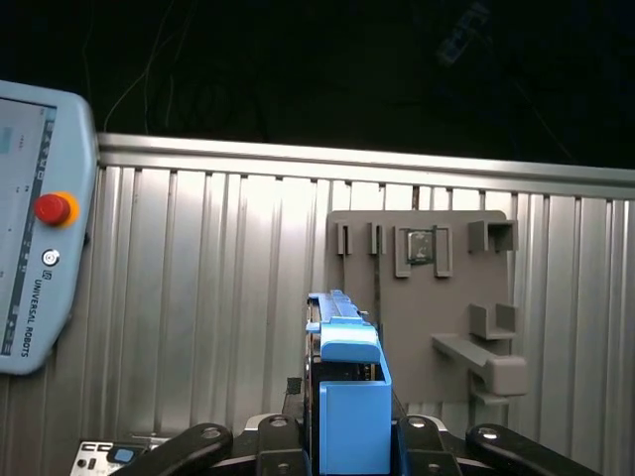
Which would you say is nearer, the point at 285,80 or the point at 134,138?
the point at 134,138

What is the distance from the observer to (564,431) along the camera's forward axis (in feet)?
1.50

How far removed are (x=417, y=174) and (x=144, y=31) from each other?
1.24m

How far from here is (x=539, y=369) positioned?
18.04 inches

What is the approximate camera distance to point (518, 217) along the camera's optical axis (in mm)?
462

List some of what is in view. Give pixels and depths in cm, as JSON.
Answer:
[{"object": "disk", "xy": [350, 382], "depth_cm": 10.9}, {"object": "teach pendant", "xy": [39, 229], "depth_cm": 39.9}]

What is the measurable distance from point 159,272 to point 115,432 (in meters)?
0.19

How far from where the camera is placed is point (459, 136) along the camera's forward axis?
52.11 inches

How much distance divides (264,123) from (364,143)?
33.8 centimetres

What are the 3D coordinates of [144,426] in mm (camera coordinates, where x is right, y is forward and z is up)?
(-194, 435, -206)

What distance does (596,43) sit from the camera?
4.465 feet

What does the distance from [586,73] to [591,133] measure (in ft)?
0.69

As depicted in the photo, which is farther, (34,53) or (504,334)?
(34,53)

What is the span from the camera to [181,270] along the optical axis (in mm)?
441

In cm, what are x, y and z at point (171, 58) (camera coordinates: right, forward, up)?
(-48.2, 128.1, 61.1)

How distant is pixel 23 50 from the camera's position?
4.131 ft

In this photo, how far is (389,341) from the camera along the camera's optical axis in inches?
17.41

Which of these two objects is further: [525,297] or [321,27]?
[321,27]
